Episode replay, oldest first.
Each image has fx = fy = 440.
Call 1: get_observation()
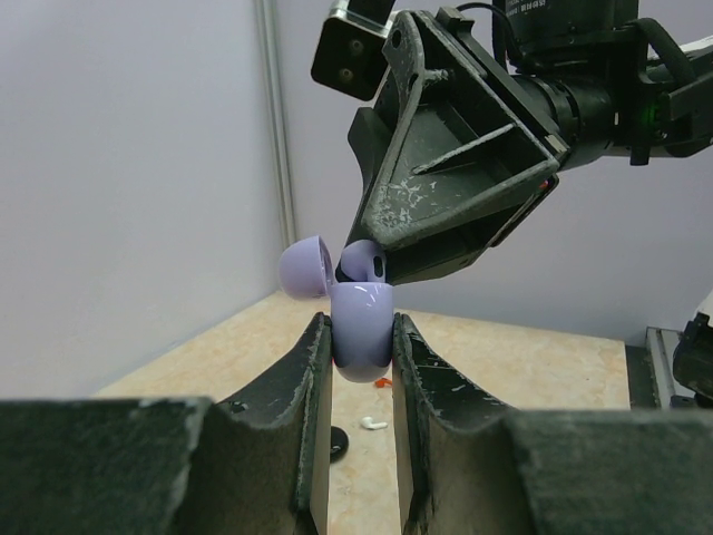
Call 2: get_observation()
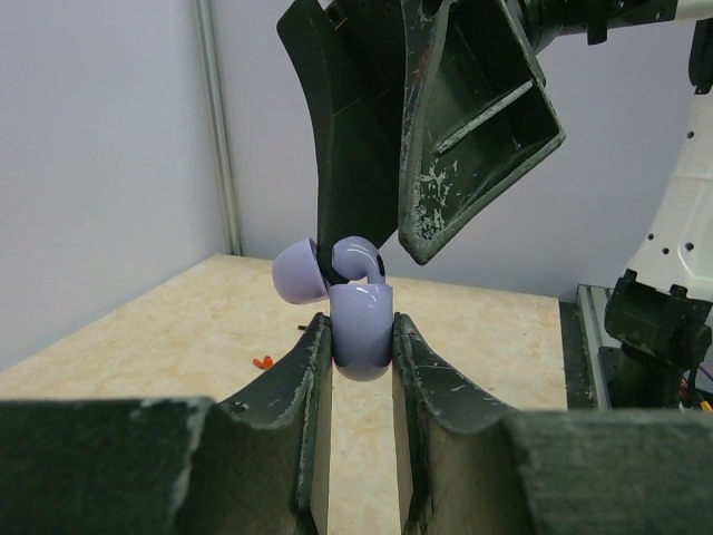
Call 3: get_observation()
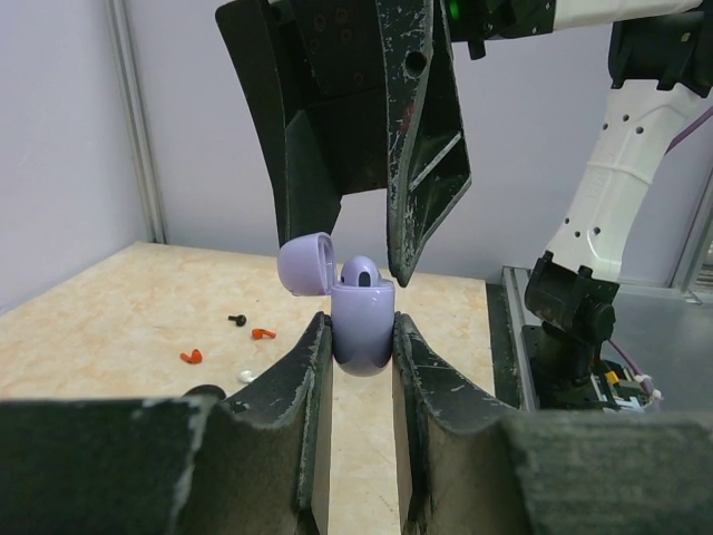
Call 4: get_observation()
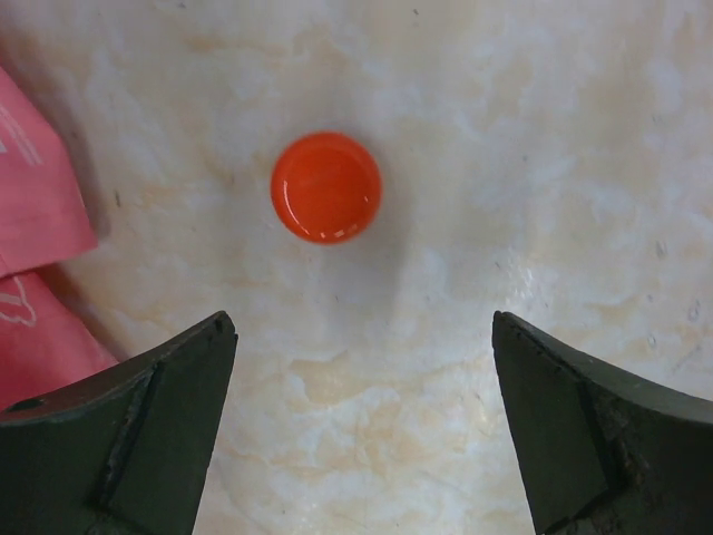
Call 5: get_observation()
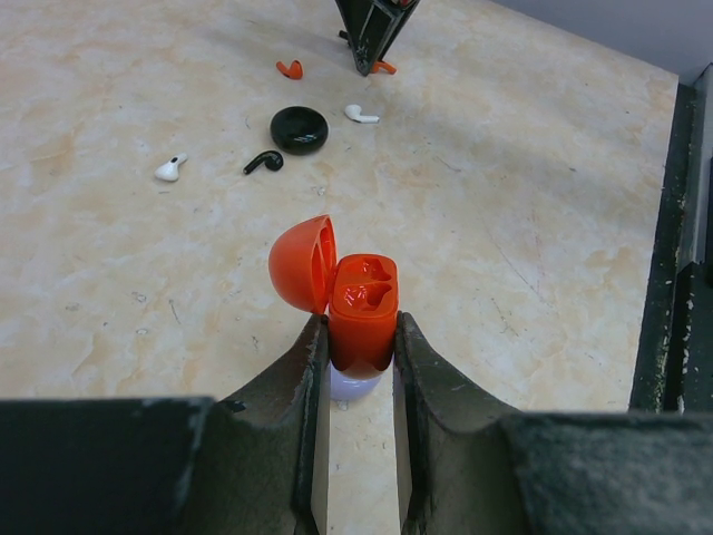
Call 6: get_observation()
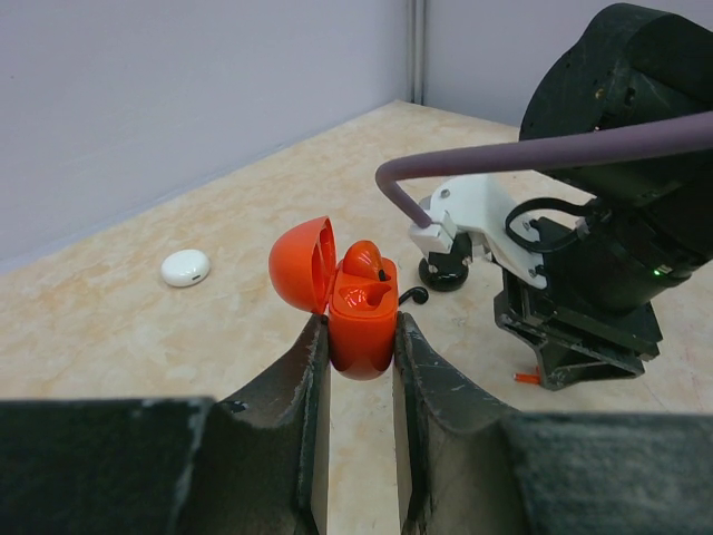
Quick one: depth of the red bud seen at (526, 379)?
~33.5 cm.
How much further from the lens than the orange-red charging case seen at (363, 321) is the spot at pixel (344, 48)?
~61.6 cm.
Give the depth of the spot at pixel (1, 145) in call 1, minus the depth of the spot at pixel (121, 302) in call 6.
8.1 cm.
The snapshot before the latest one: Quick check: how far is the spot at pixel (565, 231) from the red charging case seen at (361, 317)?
~30.5 cm.
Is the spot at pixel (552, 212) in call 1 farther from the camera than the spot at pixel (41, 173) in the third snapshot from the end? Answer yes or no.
Yes.
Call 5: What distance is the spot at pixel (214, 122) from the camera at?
~38.0 cm.
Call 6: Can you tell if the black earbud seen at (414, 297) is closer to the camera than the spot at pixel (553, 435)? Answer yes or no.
No.
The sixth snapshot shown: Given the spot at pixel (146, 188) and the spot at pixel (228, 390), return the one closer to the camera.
The spot at pixel (228, 390).
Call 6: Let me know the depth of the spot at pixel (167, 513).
~3.3 cm.
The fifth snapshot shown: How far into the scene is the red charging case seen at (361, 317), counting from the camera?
~11.9 cm.
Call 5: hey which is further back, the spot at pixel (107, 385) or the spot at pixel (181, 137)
The spot at pixel (181, 137).
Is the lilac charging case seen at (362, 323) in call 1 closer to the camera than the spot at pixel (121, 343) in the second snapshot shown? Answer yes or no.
Yes.
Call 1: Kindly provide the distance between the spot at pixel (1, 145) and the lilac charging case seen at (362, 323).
~60.3 cm.
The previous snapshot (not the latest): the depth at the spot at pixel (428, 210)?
~35.7 cm.
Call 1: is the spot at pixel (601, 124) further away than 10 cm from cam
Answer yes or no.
Yes.
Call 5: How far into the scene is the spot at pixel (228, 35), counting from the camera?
~45.9 cm.
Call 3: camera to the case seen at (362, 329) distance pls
~12.7 cm.
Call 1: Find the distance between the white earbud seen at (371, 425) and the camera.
~53.7 cm.
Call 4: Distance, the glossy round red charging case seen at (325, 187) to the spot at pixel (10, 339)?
~16.4 cm.
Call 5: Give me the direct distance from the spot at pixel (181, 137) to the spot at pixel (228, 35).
~16.9 cm.
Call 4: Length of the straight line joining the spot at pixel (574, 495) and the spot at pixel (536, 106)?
~16.9 cm.
